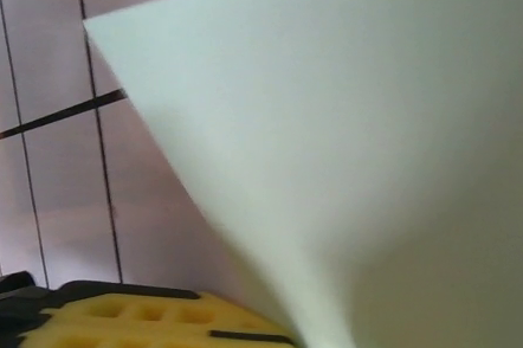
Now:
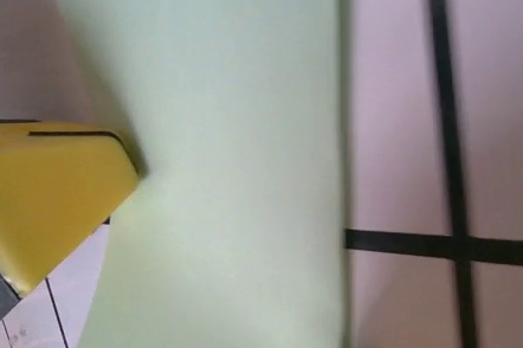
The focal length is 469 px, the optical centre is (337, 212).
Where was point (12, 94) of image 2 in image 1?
[142, 236]
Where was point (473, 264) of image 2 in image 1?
out of view
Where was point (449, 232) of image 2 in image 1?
out of view
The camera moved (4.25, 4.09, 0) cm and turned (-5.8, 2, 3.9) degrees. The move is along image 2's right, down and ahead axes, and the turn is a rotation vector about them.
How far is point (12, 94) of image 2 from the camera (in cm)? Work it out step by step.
Match in image 1: (142, 236)
Lens distortion: small
With the camera's turn undone = (142, 236) rotated by (5.8, -2, -3.9) degrees = (123, 202)
Shift in x = 123 − 12 = 111 px
Pixels from centre = 123 − 337 = -214 px
Depth = (focal length × move right − pixels from centre × move ahead) ÷ shift = (469 × 4.25 − (-214) × 0) ÷ 111 = (1993.25 − 0) ÷ 111 = 1993.25 ÷ 111 = 18.0 cm
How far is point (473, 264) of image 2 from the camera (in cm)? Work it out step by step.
Match in image 1: out of view, so can't triangulate
Estimated depth ≈ 7.4 cm
